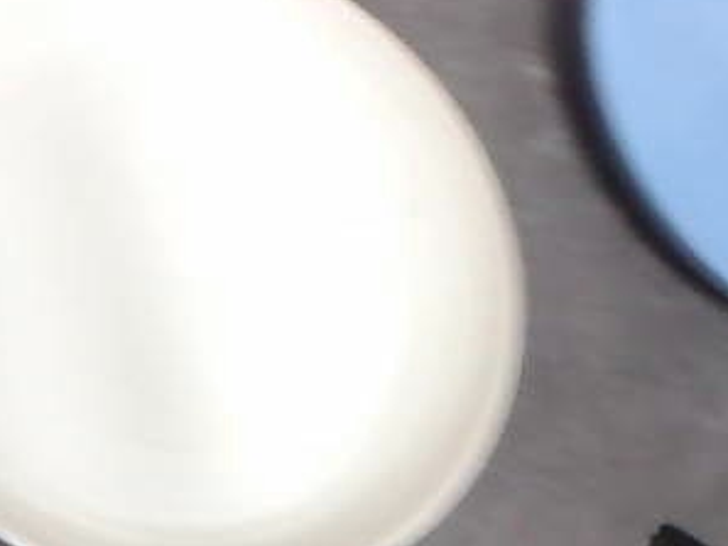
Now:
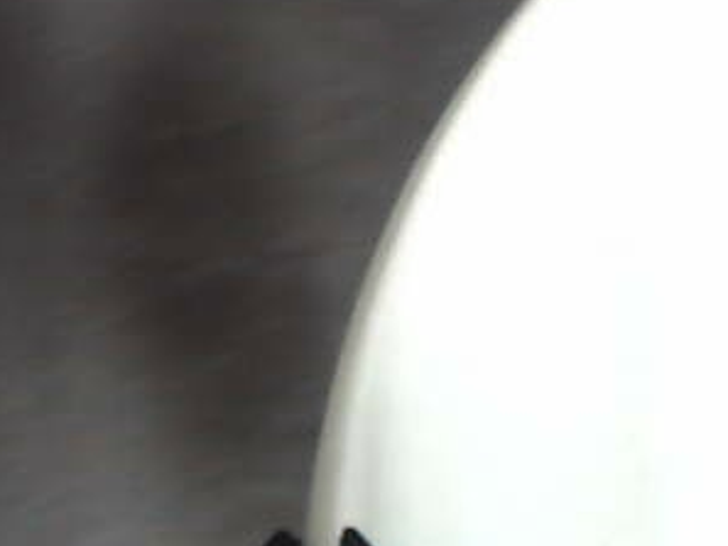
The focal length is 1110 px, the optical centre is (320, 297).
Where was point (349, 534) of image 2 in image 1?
on the gripper
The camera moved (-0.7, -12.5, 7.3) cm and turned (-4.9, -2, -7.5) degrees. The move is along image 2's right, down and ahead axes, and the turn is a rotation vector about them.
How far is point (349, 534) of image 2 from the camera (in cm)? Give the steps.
Same point in image 1: it moves with the camera, so can't triangulate
Estimated depth ≈ 11.7 cm
